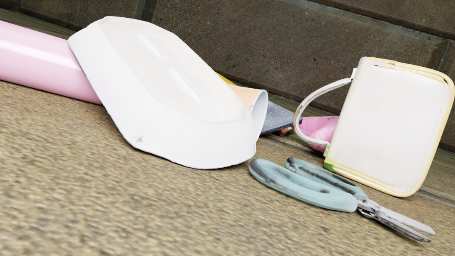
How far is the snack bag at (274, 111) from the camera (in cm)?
77.8
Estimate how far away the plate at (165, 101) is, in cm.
41.7
